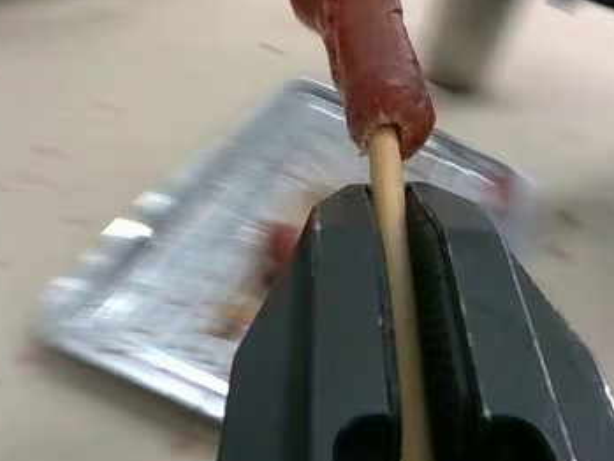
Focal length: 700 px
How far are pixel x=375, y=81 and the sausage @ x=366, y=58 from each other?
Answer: 0.009 meters
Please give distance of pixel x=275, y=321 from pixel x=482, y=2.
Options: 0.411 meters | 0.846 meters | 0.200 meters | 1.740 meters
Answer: 0.411 meters
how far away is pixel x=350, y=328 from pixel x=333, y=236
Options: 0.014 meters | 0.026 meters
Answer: 0.014 meters
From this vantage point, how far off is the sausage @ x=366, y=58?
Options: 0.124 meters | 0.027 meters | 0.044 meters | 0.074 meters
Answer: 0.124 meters
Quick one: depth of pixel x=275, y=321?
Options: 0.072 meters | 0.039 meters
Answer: 0.072 meters
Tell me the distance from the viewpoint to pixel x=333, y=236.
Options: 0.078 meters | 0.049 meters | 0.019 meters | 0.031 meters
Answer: 0.078 meters
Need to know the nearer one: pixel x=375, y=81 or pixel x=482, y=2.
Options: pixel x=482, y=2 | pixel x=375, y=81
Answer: pixel x=375, y=81
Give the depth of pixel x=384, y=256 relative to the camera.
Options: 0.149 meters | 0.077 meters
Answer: 0.077 meters
